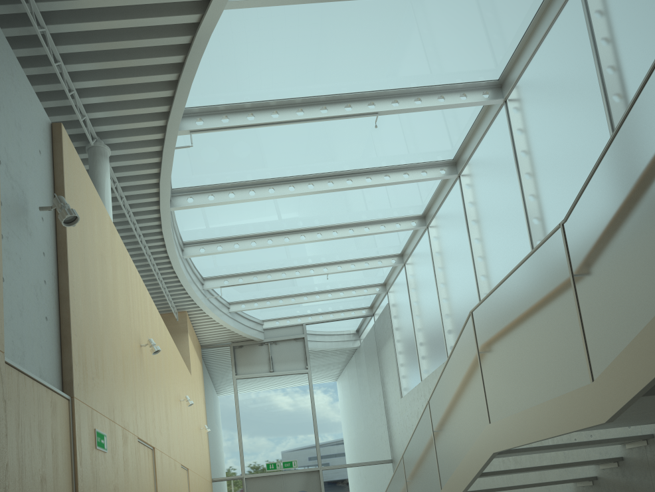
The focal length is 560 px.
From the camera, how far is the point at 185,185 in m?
8.74

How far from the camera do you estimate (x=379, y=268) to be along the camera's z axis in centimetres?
1327

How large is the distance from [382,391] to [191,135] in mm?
9498

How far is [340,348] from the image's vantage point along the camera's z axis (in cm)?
1518

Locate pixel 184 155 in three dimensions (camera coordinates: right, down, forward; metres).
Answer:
(-1.89, -1.12, 8.11)

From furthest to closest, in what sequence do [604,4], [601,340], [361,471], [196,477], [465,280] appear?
1. [361,471]
2. [196,477]
3. [465,280]
4. [604,4]
5. [601,340]

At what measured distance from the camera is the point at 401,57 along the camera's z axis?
732cm

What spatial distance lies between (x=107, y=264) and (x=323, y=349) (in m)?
10.3

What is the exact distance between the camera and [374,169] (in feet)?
30.7

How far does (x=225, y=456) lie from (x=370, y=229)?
6.93 m

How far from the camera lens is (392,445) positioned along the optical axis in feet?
45.3

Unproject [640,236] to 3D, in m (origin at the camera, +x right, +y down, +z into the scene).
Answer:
(1.54, -0.04, 2.93)

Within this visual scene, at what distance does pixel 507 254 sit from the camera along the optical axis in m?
7.84

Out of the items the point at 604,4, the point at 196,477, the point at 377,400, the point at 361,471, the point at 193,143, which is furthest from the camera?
the point at 377,400

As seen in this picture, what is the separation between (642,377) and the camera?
2777 mm

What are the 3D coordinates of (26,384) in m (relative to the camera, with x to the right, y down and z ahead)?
(-1.65, 0.73, 3.01)

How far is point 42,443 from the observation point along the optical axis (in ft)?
10.1

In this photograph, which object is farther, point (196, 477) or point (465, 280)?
point (196, 477)

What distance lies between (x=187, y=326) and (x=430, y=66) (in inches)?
278

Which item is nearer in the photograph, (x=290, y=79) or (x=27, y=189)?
(x=27, y=189)

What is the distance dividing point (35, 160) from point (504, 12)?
519 centimetres

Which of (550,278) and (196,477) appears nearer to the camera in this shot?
(550,278)

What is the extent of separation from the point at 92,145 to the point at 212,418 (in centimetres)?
909
